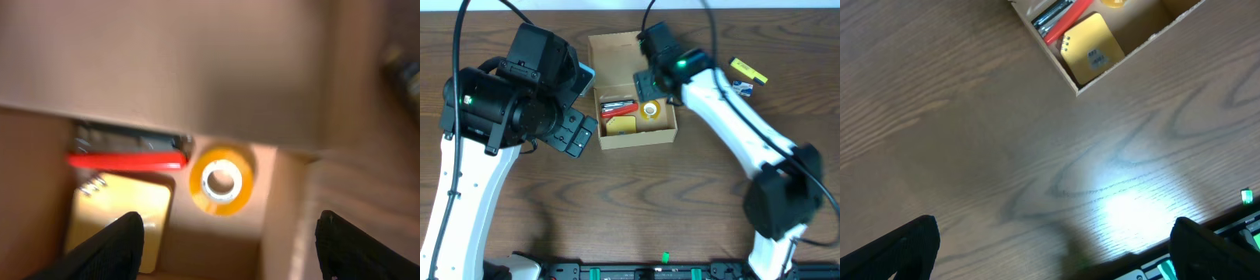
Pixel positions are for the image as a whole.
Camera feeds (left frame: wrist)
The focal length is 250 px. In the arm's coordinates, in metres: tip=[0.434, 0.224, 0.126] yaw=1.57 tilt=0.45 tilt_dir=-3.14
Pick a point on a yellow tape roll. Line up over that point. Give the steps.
Yellow tape roll: pixel (222, 181)
Going straight down, the gripper lands at: (227, 179)
Offset right in the picture ≈ -0.005 m
Offset up in the picture ≈ -0.001 m
Picture right, in the arm's axes = (cos(yaw), sin(yaw)) = (cos(1.57), sin(1.57)) = (0.001, 1.000)
Picture up, in the arm's axes = (-sin(yaw), cos(yaw)) = (-1.000, 0.001)
Move = offset right * picture right + offset up * picture up = -0.005 * (0.001, 1.000) + (-0.001) * (-1.000, 0.001) = (0.001, -0.005) m
New position = tip + move = (0.434, 0.224) + (0.001, -0.005) = (0.435, 0.219) m
Distance to move = sqrt(0.001^2 + (-0.005)^2) = 0.005 m
Lined up before moving (within 0.02 m)? 0.005 < 0.02, so yes
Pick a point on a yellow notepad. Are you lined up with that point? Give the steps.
Yellow notepad: pixel (133, 198)
Going straight down, the gripper lands at: (227, 179)
Offset right in the picture ≈ -0.084 m
Offset up in the picture ≈ -0.016 m
Picture right, in the arm's axes = (cos(yaw), sin(yaw)) = (cos(1.57), sin(1.57)) = (0.001, 1.000)
Picture up, in the arm's axes = (-sin(yaw), cos(yaw)) = (-1.000, 0.001)
Move = offset right * picture right + offset up * picture up = -0.084 * (0.001, 1.000) + (-0.016) * (-1.000, 0.001) = (0.016, -0.084) m
New position = tip + move = (0.434, 0.224) + (0.016, -0.084) = (0.450, 0.140) m
Distance to move = sqrt(0.016^2 + (-0.084)^2) = 0.086 m
Lined up (within 0.02 m)? 0.086 >= 0.02, so no
